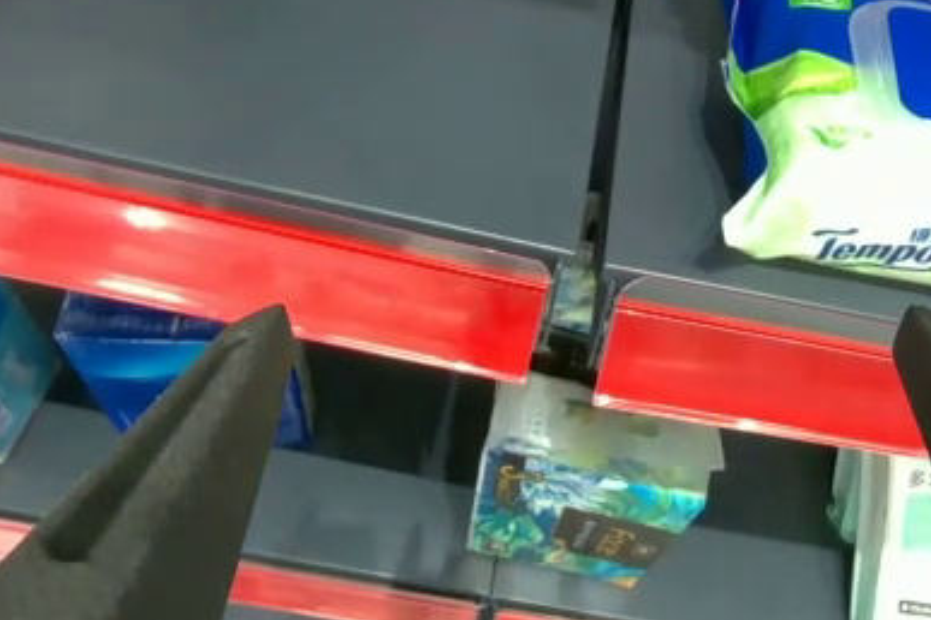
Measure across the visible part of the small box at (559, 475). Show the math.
Physical size ≈ 13.7 cm
Edge pixels: (482, 457), (700, 508)
Apparent size = √((700 - 482)² + (508 - 457)²) = 224 px
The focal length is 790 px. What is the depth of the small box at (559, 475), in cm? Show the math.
Depth = focal length · physical size / apparent size = 790 · 13.7 / 224 = 48.3 cm
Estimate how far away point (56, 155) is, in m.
0.24
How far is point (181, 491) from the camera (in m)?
0.09
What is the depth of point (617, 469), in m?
0.47
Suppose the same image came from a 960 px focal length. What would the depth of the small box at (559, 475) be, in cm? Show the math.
Depth = focal length · physical size / apparent size = 960 · 13.7 / 224 = 58.7 cm
